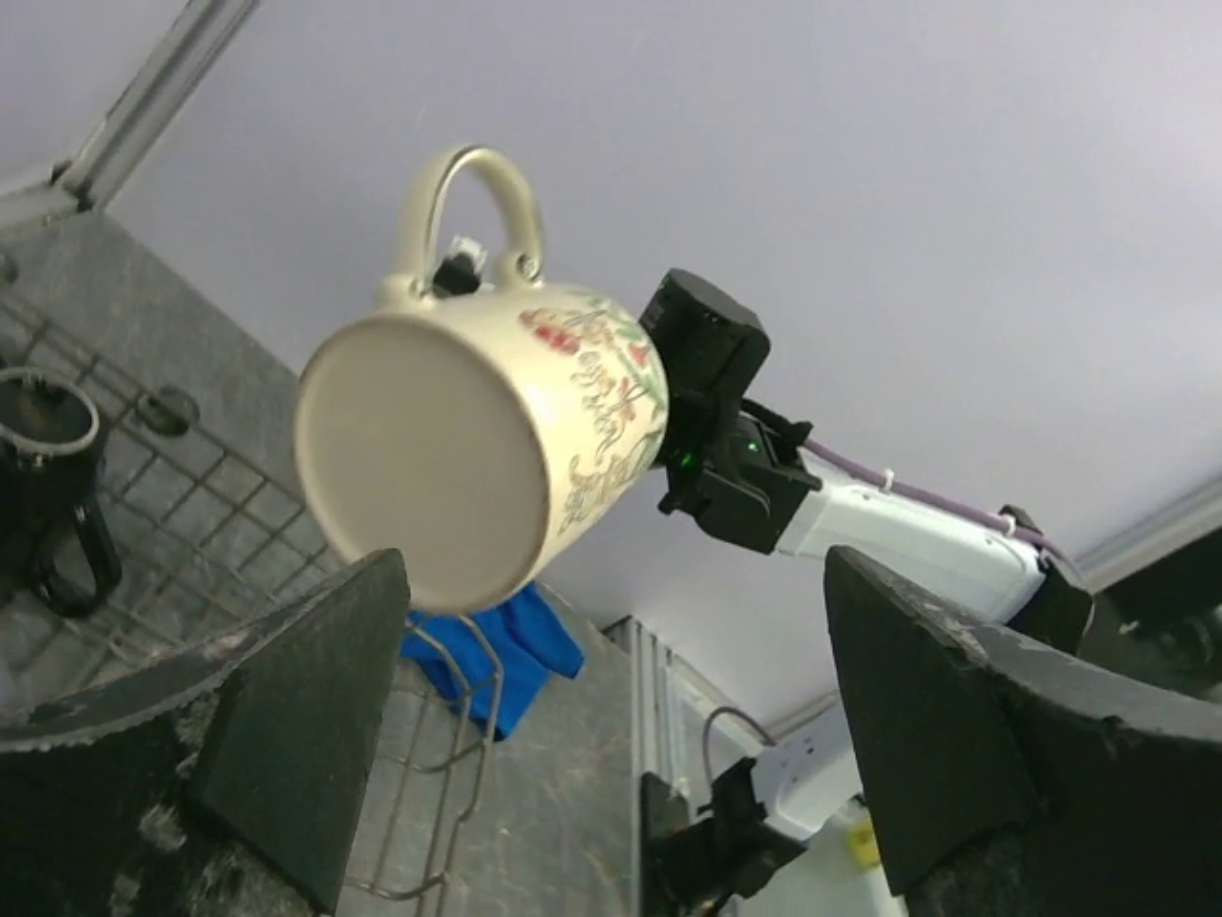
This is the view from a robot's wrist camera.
Input: The floral mug at (472, 428): how wide? (Unit: centimetres)
Output: Roughly 12.8 centimeters.
Input: Between the floral mug at (472, 428) and the black mug at (52, 428), what's the distance? (Unit: centimetres)
Output: That's roughly 25.2 centimeters.
Input: Compare the depth of the floral mug at (472, 428) and the rack at (218, 539). Which is farther?
Output: The rack.
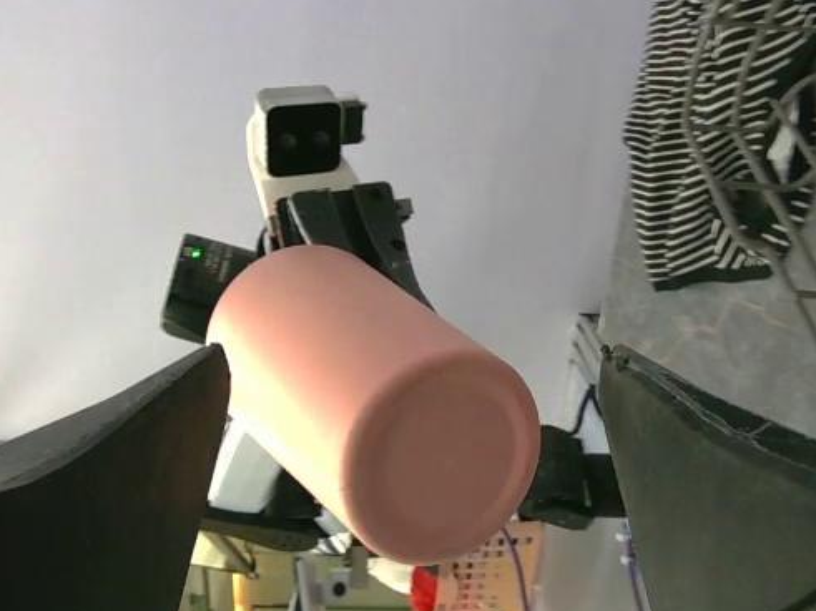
Input: The salmon-pink tumbler at (409, 429): how wide? (Unit: centimetres)
Output: Roughly 6.2 centimeters.
Input: Between the black-and-white striped cloth at (687, 241) and the salmon-pink tumbler at (409, 429), what's the distance? (Unit: centimetres)
Output: That's roughly 46.3 centimeters.
Input: Compare the depth of the salmon-pink tumbler at (409, 429) and the black-and-white striped cloth at (687, 241). Which is farther?
Output: The black-and-white striped cloth.
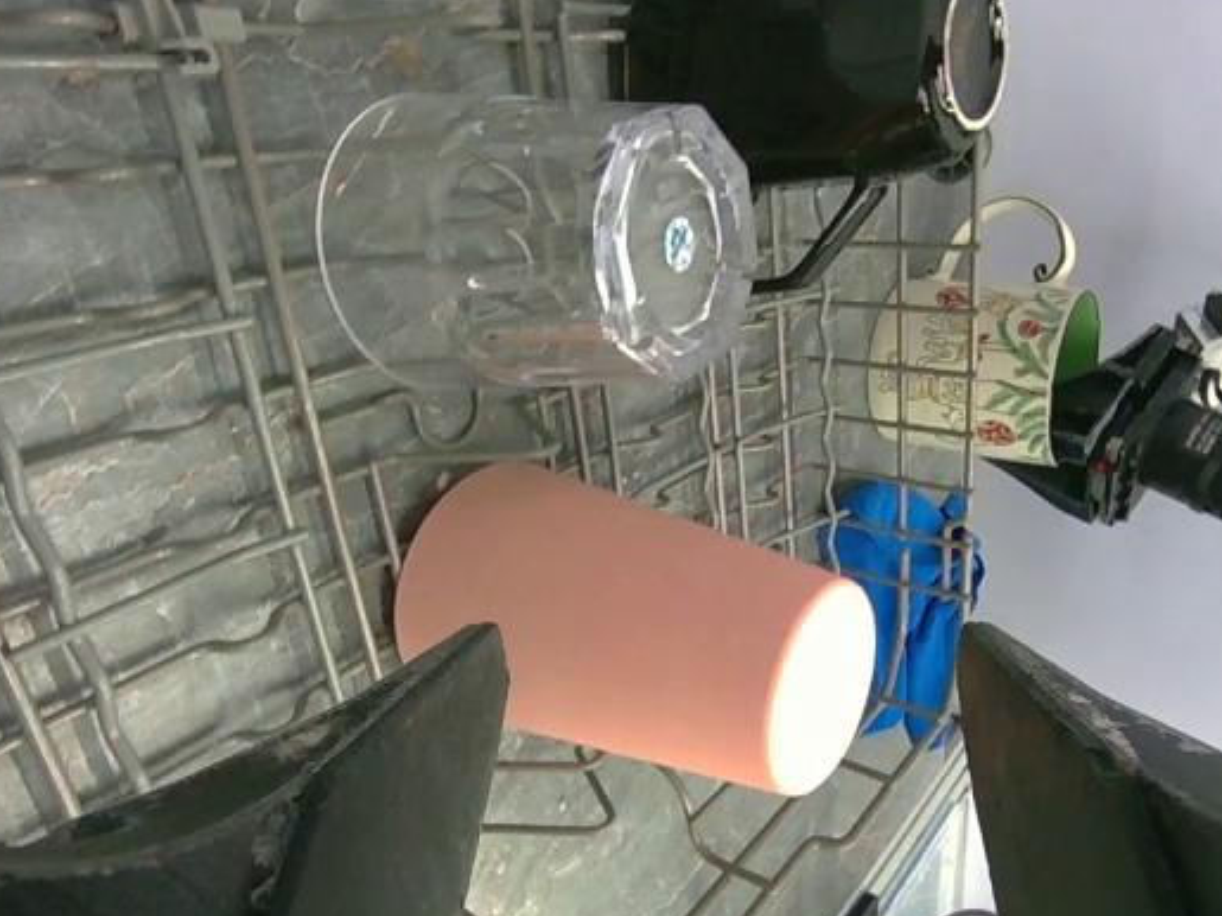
Input: Between the black mug at (838, 58) and the grey dish rack at (200, 487), what's the distance? (Unit: centimetres)
Output: That's roughly 22.0 centimeters.
Input: Compare the depth of the grey dish rack at (200, 487) and the black mug at (838, 58). Which is farther?
Output: The black mug.
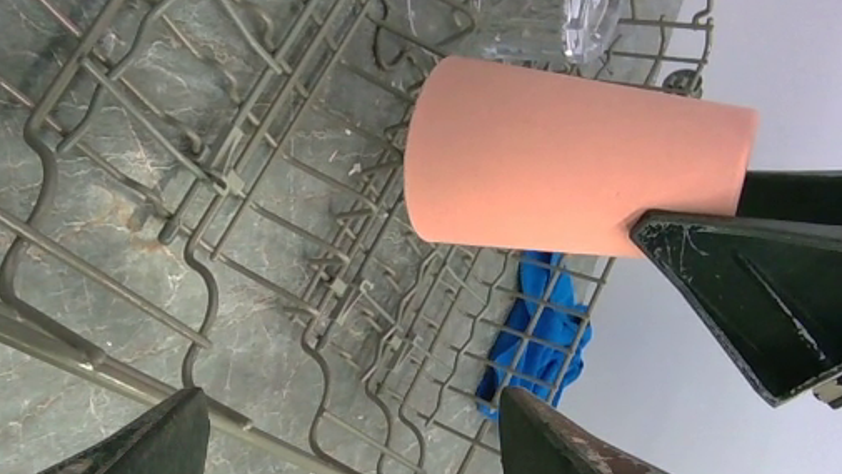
Input: Between the grey dish rack at (237, 44) and the salmon-pink tumbler at (537, 161), what's the distance? (Unit: centimetres)
Output: That's roughly 13.5 centimeters.
